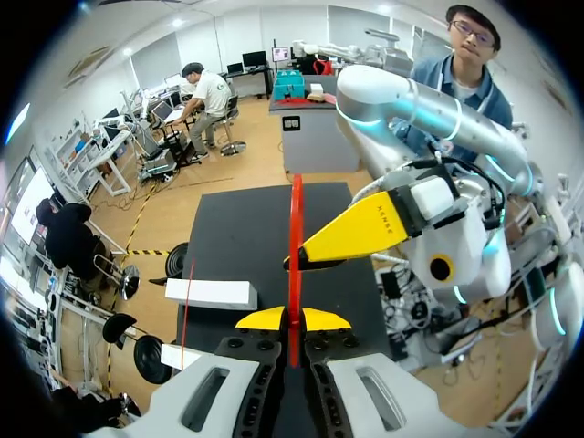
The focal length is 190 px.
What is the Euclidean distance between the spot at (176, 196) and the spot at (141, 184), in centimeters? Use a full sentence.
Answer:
The segment joining the spot at (176, 196) and the spot at (141, 184) has a length of 96.2 centimeters.
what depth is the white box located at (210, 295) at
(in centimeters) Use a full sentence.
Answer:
Along the camera's viewing axis, the white box located at (210, 295) is 47.4 centimeters out.
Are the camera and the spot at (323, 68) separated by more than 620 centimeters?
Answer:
No.
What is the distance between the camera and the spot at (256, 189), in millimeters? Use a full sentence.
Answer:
From the lens, the spot at (256, 189) is about 858 millimeters away.
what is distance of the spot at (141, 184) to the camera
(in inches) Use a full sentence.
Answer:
From the viewpoint of this photo, the spot at (141, 184) is 85.8 inches away.
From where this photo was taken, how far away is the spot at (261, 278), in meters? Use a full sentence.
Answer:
In this image, the depth of the spot at (261, 278) is roughly 0.619 meters.
